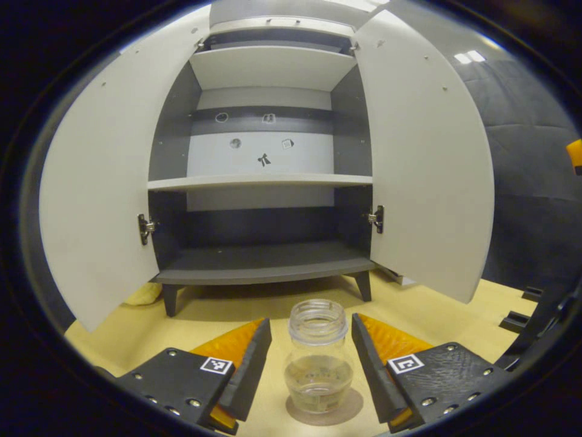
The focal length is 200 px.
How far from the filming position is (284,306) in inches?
16.75

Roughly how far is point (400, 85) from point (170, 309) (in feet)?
2.38

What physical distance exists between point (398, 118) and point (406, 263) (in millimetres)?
305

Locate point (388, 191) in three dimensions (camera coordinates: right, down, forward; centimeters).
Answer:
(18.6, -6.0, 33.3)

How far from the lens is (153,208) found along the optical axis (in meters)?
0.33

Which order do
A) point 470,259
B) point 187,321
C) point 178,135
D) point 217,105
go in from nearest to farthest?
point 470,259 → point 187,321 → point 178,135 → point 217,105

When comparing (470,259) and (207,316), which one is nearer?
(470,259)

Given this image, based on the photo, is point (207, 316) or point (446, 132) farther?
point (207, 316)

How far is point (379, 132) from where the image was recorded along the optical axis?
34.0 cm

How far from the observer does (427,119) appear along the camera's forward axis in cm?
21.0

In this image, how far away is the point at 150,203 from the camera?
31.7 cm

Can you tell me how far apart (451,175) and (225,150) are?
620 millimetres

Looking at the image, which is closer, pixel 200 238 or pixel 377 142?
pixel 377 142

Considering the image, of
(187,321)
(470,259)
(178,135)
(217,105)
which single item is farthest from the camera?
(217,105)

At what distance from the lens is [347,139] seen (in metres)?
0.53

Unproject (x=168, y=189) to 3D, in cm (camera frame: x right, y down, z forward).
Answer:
(-25.6, -6.9, 34.0)

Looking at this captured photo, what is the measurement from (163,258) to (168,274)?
57mm

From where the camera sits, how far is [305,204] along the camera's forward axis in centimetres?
61.3

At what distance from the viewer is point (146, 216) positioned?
29.8 centimetres

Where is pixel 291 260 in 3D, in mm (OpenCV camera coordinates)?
(1, 110, 437)

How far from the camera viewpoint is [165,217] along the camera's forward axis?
39.6cm

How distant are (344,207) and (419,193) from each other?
0.28 meters

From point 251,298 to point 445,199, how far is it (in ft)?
1.60
